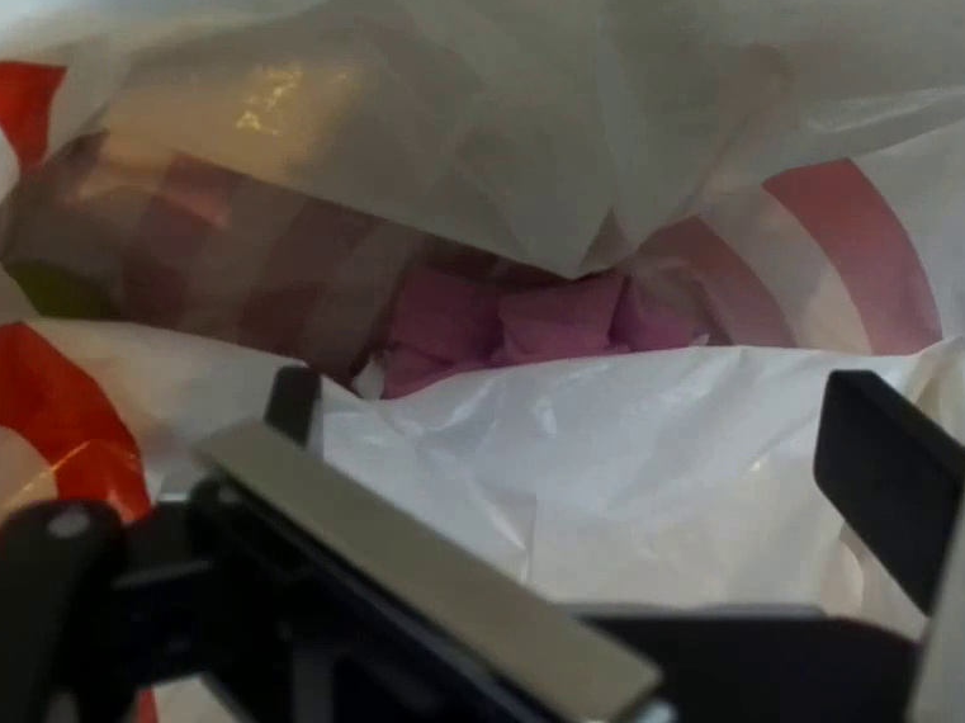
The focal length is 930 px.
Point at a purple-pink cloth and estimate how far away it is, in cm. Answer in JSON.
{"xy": [471, 325], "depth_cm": 31.1}
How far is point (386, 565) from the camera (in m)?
0.089
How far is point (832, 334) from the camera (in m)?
0.299
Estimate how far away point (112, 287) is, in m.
0.329
